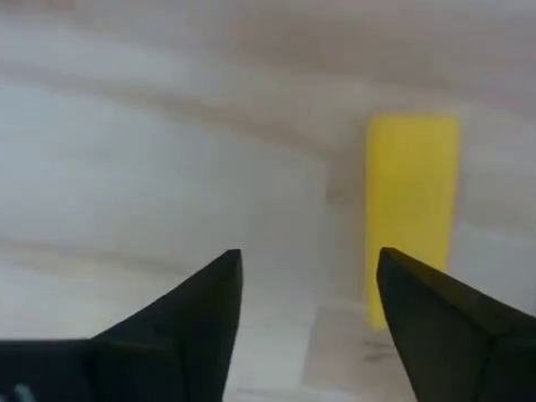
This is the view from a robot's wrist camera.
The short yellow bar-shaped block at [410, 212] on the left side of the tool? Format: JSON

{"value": false}

